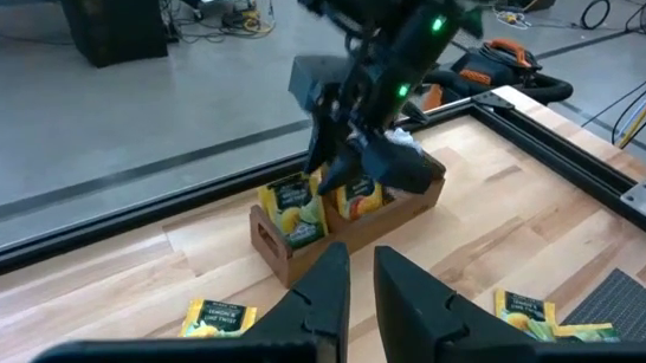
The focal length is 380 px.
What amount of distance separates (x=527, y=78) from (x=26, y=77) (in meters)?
2.598

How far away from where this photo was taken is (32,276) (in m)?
0.391

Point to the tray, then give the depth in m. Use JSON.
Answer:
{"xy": [303, 255], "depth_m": 0.391}

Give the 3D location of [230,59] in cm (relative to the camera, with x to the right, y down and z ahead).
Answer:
(-62.5, -82.2, 262.5)

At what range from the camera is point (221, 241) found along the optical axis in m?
0.446

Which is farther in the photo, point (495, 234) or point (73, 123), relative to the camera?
point (73, 123)

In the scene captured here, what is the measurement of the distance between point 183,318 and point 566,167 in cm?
59.0

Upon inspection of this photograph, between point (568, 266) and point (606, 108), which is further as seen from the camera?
point (606, 108)

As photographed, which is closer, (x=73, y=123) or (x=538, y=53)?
(x=73, y=123)

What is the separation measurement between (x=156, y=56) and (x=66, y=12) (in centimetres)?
50.1

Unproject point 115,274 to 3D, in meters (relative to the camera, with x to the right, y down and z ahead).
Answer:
(-0.217, 0.098, 0.400)

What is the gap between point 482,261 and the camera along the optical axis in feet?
1.505

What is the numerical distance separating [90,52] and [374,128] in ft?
8.121

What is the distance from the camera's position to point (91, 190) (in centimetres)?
161.9

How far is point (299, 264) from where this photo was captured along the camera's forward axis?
0.397 m

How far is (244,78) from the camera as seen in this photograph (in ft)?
8.068

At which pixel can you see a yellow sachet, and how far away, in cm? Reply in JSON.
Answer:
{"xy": [286, 208], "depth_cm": 42.3}

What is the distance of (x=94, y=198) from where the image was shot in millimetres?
1592

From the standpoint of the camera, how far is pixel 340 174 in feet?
1.240
